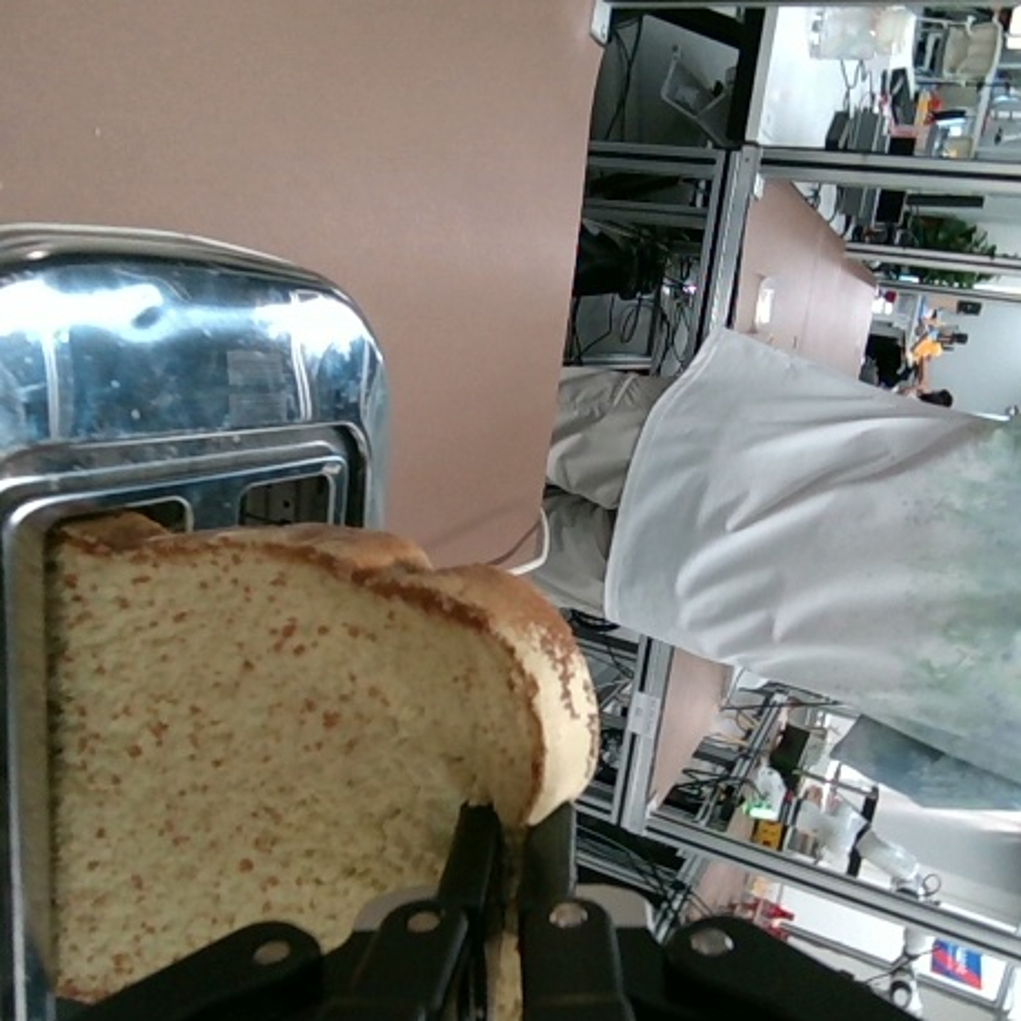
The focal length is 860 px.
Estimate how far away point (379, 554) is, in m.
0.16
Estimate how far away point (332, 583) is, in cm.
15.4
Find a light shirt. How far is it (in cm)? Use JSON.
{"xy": [904, 572], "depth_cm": 107.0}
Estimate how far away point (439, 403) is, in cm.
61.7
